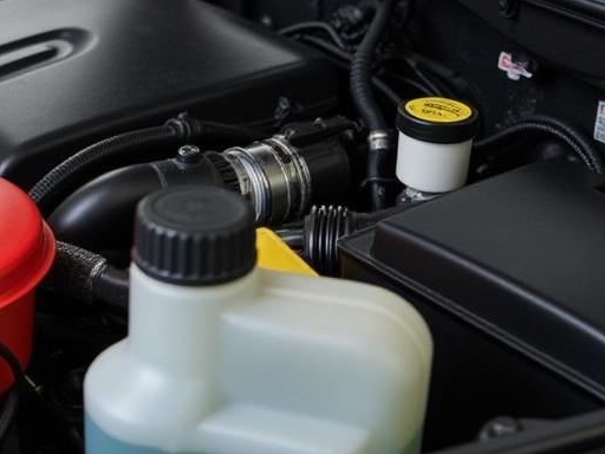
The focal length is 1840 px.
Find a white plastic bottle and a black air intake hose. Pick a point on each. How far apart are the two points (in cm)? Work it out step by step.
White plastic bottle: at (246, 367), depth ≈ 107.2 cm
Black air intake hose: at (231, 169), depth ≈ 144.2 cm
Offset across the image ≈ 12.2 cm
Depth offset = 144.2 - 107.2 = 37.0 cm
Distance = √(offset across the image² + depth offset²) = √(12.2² + 37.0²) = 39.0 cm
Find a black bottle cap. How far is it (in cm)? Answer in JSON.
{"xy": [194, 237], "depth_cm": 104.7}
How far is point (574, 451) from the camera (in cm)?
105.3
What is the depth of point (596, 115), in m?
1.45
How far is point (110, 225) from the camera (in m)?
1.40
